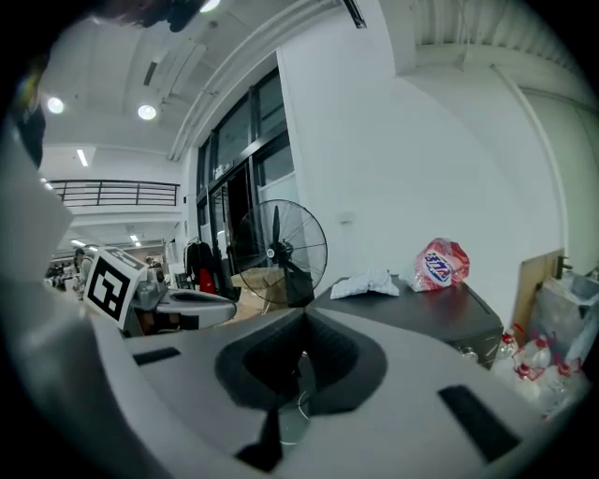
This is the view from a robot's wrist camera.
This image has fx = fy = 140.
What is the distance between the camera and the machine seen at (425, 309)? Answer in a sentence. The distance between the lens and the machine seen at (425, 309) is 31.0 cm.
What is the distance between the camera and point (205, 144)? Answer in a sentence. The distance between the lens and point (205, 144) is 347.4 cm.
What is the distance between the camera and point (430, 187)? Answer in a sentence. The distance between the lens and point (430, 187) is 72.0 cm.
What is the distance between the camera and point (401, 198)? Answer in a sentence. The distance between the lens and point (401, 198) is 83.7 cm.
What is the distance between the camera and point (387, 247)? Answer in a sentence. The distance between the lens and point (387, 247) is 90.9 cm.
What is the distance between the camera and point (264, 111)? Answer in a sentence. The distance between the lens and point (264, 111) is 207.4 cm.
